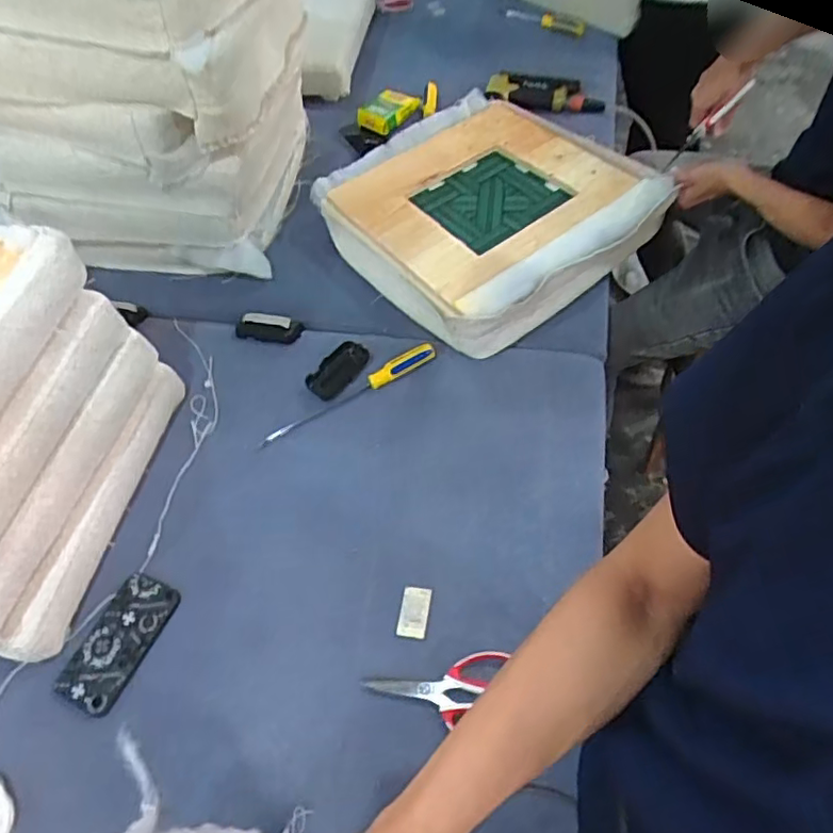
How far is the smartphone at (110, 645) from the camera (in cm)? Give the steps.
Edge pixels: (160, 579), (75, 706)
Actual size parallel to the image plane ~ 19.1 cm
Apparent size = sqrt((160 - 75)**2 + (706 - 579)**2) = 153 px
Focal length ~ 640 px
Distance from the camera = focal length * actual size / apparent size = 640 * 19.1 / 153 = 79.9 cm
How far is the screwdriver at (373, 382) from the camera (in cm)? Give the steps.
Edge pixels: (264, 439), (435, 346)
Actual size parallel to the image plane ~ 29.7 cm
Apparent size = sqrt((435 - 264)**2 + (439 - 346)**2) = 195 px
Distance from the camera = focal length * actual size / apparent size = 640 * 29.7 / 195 = 97.5 cm
